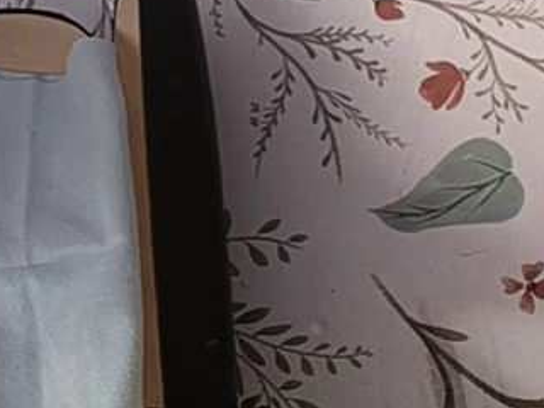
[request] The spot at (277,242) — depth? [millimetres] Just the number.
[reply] 143
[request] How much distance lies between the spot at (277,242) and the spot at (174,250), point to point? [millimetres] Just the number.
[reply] 54
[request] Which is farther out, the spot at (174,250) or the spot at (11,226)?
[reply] spot at (11,226)
